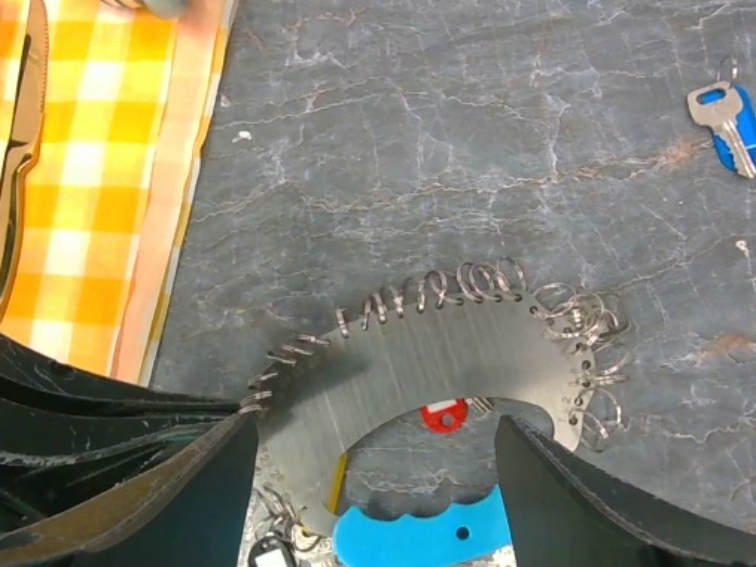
If detections are sorted by top-left-origin y in ascending order, which comes first, the small bare metal key at [718, 113] or the cyan-blue handle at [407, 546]?
The small bare metal key.
Tallying items from right to left across the image, does the blue tag at [747, 122] get tallied before the cyan-blue handle?
Yes.
In a mirror-image copy of this photo, is the cyan-blue handle to the right or left of the small bare metal key at [718, 113]?
Right.
If this photo were rotated 90 degrees counterclockwise, would the small bare metal key at [718, 113] end up nearer the top or bottom?
Top.
